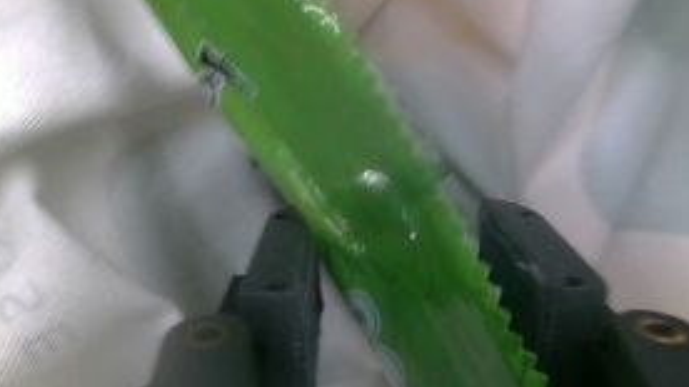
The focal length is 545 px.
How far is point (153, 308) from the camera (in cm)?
12.2
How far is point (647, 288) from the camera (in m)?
0.129
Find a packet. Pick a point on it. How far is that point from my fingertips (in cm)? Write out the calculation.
Where the fingertips would meet: at (394, 243), depth ≈ 11.2 cm
Packet: at (323, 126), depth ≈ 8.5 cm
Ahead = object depth − fingertip depth = 8.5 − 11.2 = -2.7 cm
Right of the fingertips ≈ -1.3 cm
Down from the fingertips ≈ -2.0 cm
Total distance = √(ahead² + right² + down²) = √((-2.7)² + (-1.3)² + (-2.0)²) = 3.6 cm
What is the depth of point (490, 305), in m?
0.076
